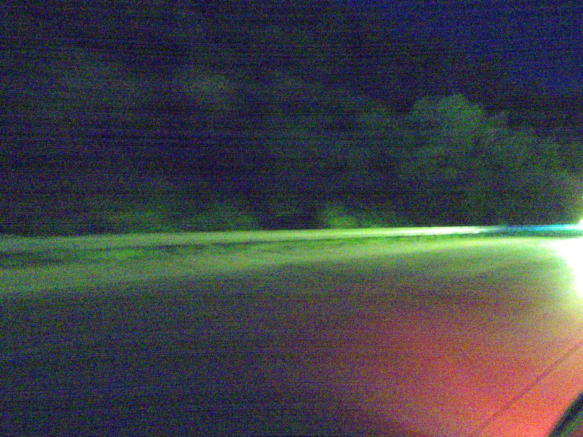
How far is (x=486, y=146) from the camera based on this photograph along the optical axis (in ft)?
130

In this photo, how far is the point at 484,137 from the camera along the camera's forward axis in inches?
1579

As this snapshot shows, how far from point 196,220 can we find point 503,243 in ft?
52.7

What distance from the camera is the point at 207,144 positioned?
66.9 ft

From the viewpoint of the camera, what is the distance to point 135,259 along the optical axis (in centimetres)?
1171

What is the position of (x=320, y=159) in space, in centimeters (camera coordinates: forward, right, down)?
(2175, 173, -341)

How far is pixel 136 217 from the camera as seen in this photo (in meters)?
13.3

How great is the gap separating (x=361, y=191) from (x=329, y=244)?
243 inches

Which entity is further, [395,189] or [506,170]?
[506,170]

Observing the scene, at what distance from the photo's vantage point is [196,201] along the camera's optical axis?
15.9 meters

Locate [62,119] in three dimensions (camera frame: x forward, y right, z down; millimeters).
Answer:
(14061, -8772, -3659)

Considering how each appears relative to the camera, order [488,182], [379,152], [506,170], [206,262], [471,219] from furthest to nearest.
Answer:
[506,170] → [488,182] → [471,219] → [379,152] → [206,262]

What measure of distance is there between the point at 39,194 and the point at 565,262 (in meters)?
17.2

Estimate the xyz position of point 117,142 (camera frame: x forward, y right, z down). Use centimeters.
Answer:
(1584, -753, -317)

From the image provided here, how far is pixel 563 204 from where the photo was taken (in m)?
43.0

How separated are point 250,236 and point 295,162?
751 centimetres

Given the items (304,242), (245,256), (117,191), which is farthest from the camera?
(304,242)

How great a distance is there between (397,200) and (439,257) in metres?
12.5

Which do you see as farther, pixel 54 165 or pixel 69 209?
pixel 54 165

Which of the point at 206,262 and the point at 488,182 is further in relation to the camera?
the point at 488,182

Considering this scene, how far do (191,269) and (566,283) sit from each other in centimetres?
876

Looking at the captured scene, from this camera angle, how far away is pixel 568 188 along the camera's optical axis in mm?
41126

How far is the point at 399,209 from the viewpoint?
24271 mm
